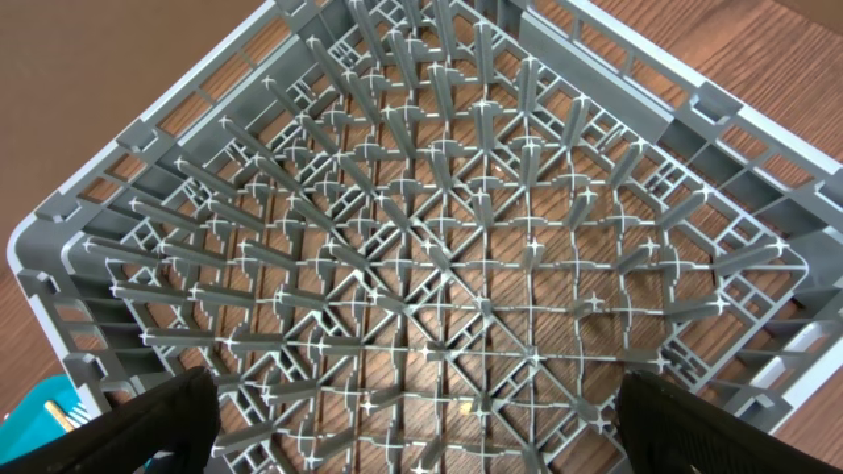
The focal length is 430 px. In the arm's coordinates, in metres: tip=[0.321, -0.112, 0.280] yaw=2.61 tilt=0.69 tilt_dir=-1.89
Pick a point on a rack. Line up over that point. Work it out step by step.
Rack: at (435, 237)
Where the gripper would land: (474, 355)
Offset right in the image ≈ -0.033 m
Offset up in the image ≈ 0.103 m
Image right, in the arm's axes = (cos(yaw), sin(yaw)) = (cos(2.61), sin(2.61)) = (-0.862, 0.507)
Image up, in the arm's axes = (-sin(yaw), cos(yaw)) = (-0.507, -0.862)
Move = offset right × image right + offset up × image up = -0.033 × (-0.862, 0.507) + 0.103 × (-0.507, -0.862) = (-0.024, -0.106) m
New position = tip + move = (0.321, -0.112) + (-0.024, -0.106) = (0.297, -0.218) m
Length of the move = √((-0.024)² + (-0.106)²) = 0.109 m
Lined up already (within 0.02 m)? 0.109 ≥ 0.02, so no
